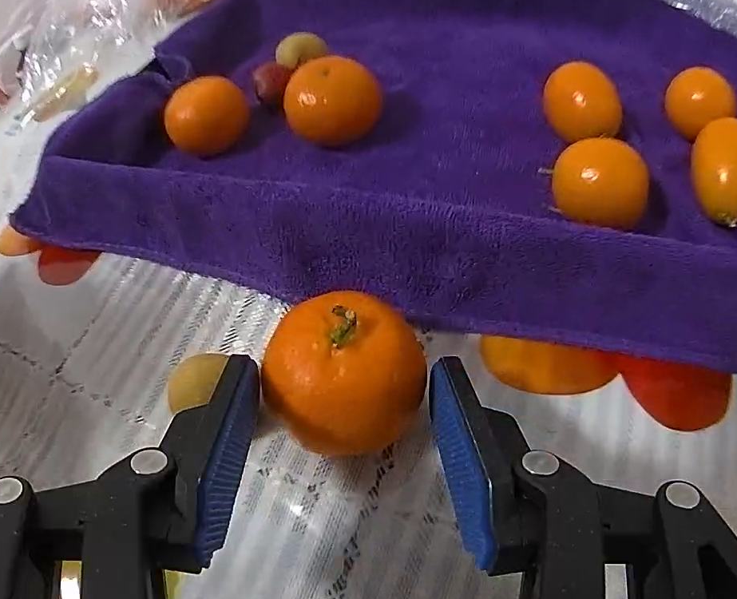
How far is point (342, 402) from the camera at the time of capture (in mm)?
109

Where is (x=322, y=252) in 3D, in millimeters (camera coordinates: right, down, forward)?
(-14, -14, 146)

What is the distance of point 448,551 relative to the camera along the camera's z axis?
11.3 centimetres

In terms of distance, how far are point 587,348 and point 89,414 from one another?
0.164 metres

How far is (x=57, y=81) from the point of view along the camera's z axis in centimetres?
30.1

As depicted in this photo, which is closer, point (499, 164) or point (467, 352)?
point (467, 352)

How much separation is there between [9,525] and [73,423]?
0.102 metres

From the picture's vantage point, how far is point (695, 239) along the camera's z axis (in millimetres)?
141

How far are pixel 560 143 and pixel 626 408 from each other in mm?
110

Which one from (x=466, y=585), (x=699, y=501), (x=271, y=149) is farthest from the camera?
(x=271, y=149)

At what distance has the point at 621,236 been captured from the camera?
0.371ft

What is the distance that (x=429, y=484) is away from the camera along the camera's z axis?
0.409ft

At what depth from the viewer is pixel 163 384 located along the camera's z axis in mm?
153

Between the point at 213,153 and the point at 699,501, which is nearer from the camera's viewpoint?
the point at 699,501

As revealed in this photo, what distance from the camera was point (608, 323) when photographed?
0.426 feet

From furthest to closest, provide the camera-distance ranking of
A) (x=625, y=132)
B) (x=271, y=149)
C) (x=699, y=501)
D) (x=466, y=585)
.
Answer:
(x=271, y=149)
(x=625, y=132)
(x=466, y=585)
(x=699, y=501)

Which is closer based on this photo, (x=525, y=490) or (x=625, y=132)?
(x=525, y=490)

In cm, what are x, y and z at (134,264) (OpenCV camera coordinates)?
(-9.8, -1.3, 18.9)

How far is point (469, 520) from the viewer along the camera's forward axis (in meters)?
0.080

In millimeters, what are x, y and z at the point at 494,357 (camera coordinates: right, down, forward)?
(37, 18, 143)

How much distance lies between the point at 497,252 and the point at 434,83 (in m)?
0.133

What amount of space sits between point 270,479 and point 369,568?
0.038 meters

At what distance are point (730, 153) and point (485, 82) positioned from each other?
0.123 metres
